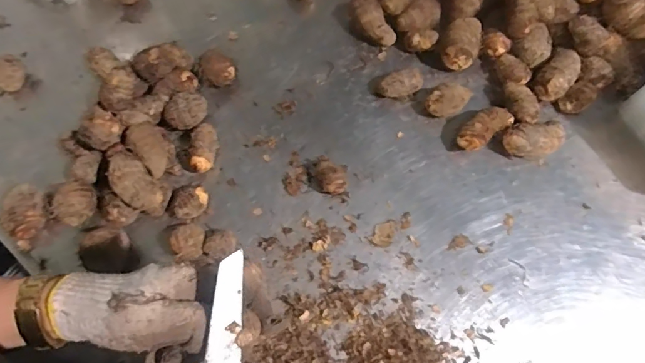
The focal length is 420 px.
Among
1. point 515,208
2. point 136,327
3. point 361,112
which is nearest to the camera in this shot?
point 136,327

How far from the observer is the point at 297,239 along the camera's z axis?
0.552 meters

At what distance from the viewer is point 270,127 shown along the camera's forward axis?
0.607 meters

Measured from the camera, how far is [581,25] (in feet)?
1.873

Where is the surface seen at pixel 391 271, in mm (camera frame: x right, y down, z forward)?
(87, 114, 533)

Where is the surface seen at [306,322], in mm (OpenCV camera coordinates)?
(-19, 169, 510)

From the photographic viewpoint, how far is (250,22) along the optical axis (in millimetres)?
672

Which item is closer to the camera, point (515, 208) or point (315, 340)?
point (315, 340)

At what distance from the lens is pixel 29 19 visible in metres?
0.697

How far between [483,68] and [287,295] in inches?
17.60

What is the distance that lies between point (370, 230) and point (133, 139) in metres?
0.321

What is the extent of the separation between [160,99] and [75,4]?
270 millimetres

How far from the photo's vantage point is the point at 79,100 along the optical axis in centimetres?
62.8

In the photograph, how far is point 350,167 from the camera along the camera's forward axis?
22.88 inches

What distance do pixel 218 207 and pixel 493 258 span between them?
0.363 meters

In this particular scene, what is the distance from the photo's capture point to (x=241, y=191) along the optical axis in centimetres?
57.7

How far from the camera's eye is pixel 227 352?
28.9 cm

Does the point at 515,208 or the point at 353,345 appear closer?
the point at 353,345

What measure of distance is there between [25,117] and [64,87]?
71 mm

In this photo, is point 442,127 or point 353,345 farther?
point 442,127

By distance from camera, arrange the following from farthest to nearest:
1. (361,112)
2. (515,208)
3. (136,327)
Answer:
(361,112) → (515,208) → (136,327)

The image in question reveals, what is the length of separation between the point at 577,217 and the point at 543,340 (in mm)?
168

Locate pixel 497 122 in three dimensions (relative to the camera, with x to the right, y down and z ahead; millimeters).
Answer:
(236, -80, 571)
